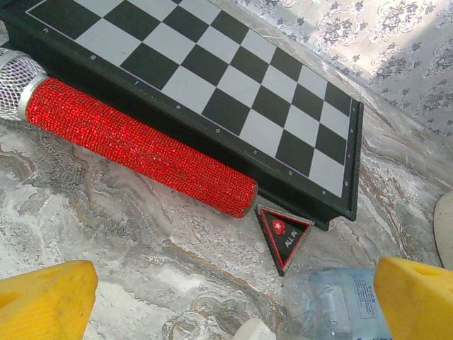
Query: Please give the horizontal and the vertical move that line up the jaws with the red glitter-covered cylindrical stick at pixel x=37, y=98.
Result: Left: 139 mm; up: 34 mm.
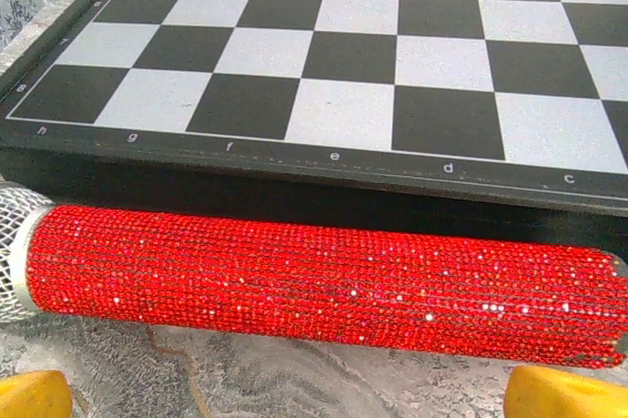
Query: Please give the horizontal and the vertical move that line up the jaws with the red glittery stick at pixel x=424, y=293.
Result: Right: 41 mm; up: 1 mm.
